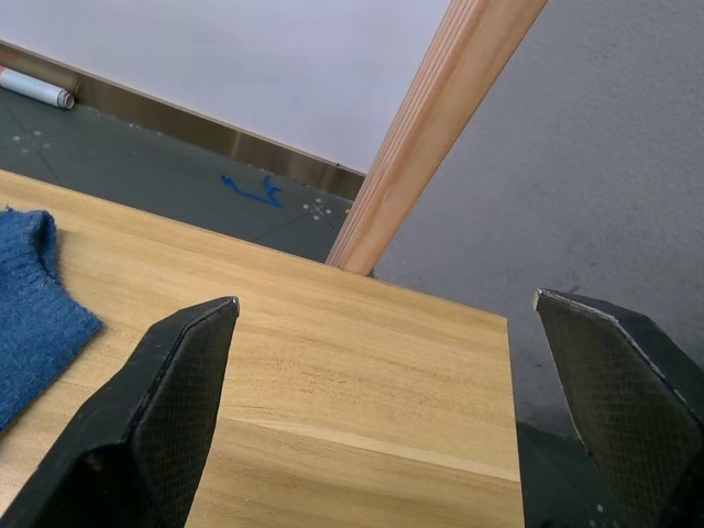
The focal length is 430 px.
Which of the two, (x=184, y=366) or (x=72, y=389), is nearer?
(x=184, y=366)

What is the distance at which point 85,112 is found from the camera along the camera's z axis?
106.9cm

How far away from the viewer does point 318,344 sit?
0.687 ft

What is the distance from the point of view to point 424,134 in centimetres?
18.2

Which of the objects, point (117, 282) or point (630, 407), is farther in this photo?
point (117, 282)

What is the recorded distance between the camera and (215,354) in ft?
0.291

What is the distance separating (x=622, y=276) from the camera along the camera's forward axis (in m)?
0.613

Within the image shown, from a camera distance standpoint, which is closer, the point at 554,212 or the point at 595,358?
the point at 595,358

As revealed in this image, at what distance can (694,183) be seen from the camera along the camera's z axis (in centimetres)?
47.9

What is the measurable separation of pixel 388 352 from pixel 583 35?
19.67 inches

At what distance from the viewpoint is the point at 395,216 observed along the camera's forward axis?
0.232 metres

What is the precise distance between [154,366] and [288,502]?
127 millimetres

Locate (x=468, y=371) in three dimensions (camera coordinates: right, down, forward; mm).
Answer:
(62, 59, 227)

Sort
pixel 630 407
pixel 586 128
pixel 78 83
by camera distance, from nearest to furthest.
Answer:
pixel 630 407, pixel 586 128, pixel 78 83

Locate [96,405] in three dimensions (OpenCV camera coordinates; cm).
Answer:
(-3.8, 2.2, 6.3)

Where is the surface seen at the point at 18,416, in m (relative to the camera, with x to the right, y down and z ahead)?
(-0.122, 0.057, 0.154)

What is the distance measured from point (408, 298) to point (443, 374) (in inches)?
1.79

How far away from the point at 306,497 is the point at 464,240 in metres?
0.603

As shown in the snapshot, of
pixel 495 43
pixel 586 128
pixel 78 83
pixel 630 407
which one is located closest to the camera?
pixel 630 407

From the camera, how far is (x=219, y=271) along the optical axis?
21.4cm

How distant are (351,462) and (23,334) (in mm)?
143

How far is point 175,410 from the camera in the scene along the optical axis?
6.9 cm
